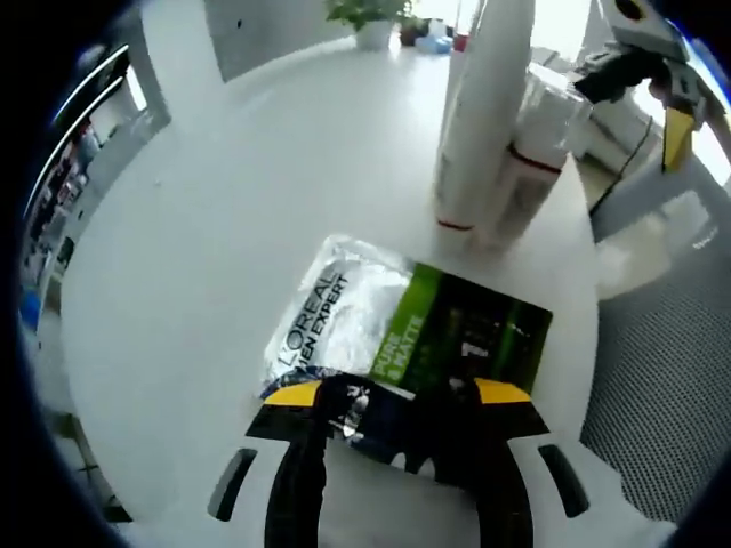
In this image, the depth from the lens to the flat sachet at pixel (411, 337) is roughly 13 cm.
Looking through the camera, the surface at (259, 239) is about 17 cm away.
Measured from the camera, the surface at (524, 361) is 12 cm away.
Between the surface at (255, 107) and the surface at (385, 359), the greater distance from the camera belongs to the surface at (255, 107).
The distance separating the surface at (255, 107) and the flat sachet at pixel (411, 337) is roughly 47 cm.
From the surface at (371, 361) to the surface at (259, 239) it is 12 cm.
